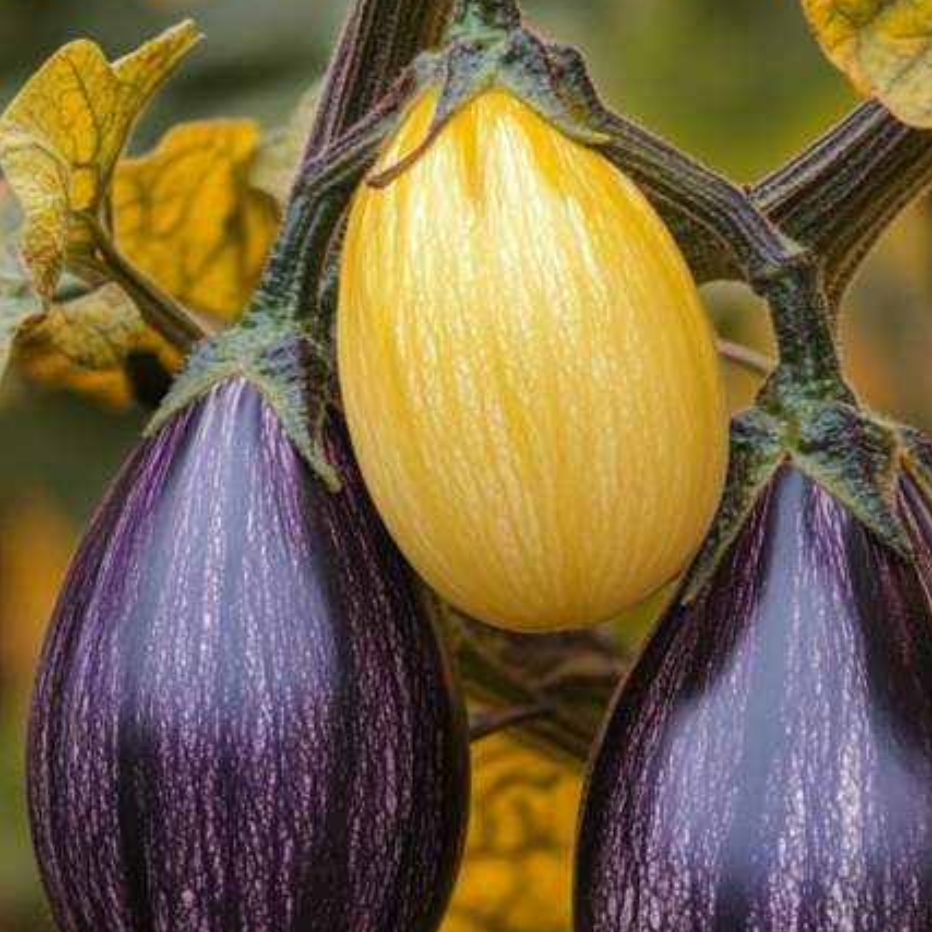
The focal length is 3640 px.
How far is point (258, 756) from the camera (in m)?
0.529
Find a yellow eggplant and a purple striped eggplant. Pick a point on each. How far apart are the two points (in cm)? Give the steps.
Yellow eggplant: at (527, 374), depth ≈ 51.1 cm
Purple striped eggplant: at (823, 882), depth ≈ 51.8 cm
Difference in the image plane ≈ 8.4 cm
Depth difference = 51.8 - 51.1 = 0.7 cm
Total distance = √(difference in the image plane² + depth difference²) = √(8.4² + 0.7²) = 8.4 cm
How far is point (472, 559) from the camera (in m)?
0.521
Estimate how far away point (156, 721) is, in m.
0.531
